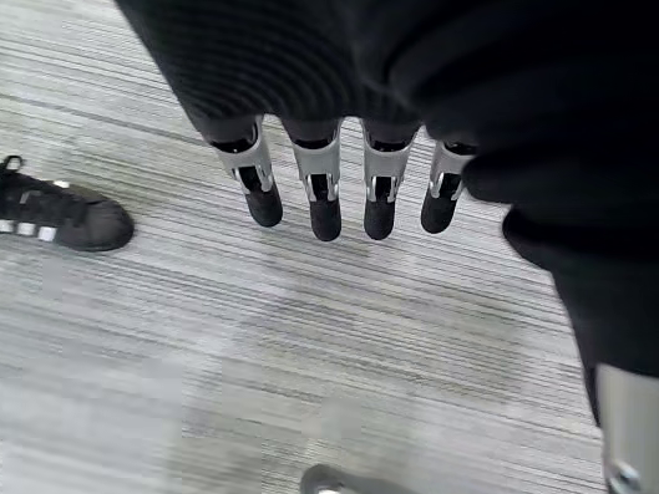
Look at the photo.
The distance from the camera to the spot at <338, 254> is 48.9cm.
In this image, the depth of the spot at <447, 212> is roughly 18.7cm.
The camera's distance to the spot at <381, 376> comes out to 44.5cm.
